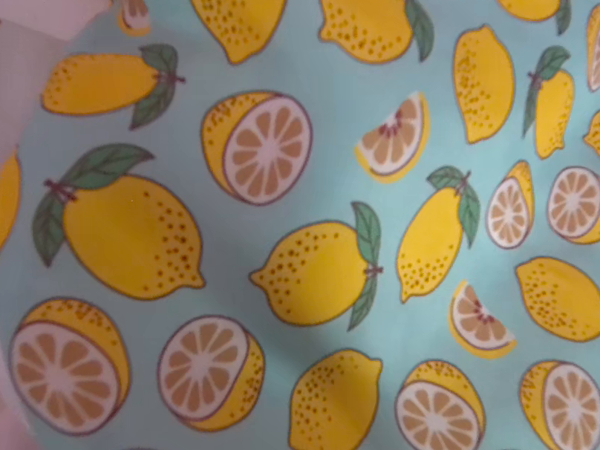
**Would you say point (131, 291) or point (595, 428) is farther from the camera?**
Point (595, 428)

**Where along the depth axis is point (315, 234), counting from the camera (millimeters)?**
About 98 mm

**What distance separates point (131, 291) from point (54, 255) (millimeters)?**
About 14 mm

**Compute the depth of point (54, 255) in camera coordinates. Measure in millimeters.**
About 85 mm

**Camera-to-point (120, 202) range (millimeters)?**
About 87 mm

**Camera-to-point (277, 137) range (millimeters)?**
About 95 mm

